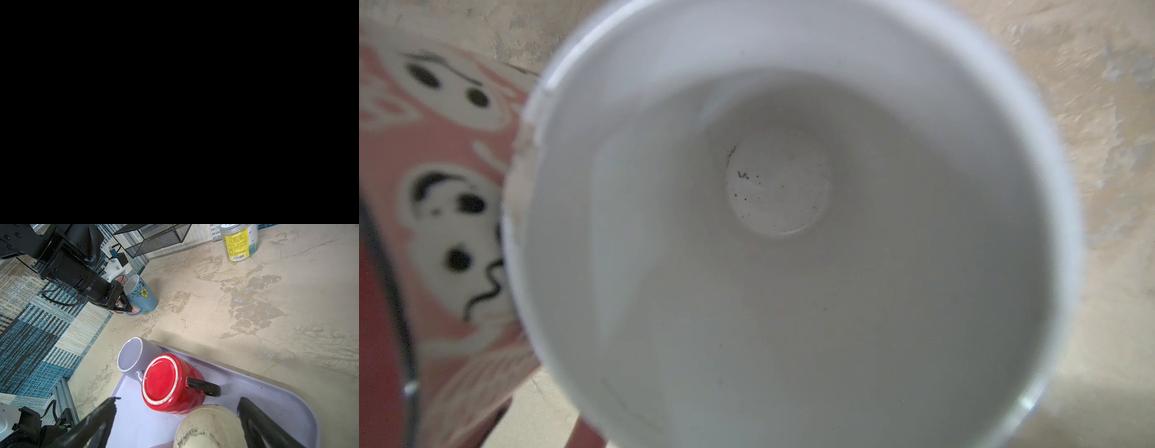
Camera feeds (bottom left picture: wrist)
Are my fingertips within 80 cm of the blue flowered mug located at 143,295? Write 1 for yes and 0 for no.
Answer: 1
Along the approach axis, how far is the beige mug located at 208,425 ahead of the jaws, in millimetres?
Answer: 16 mm
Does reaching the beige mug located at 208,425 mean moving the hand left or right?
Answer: right
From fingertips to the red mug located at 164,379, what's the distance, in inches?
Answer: 3.9 in
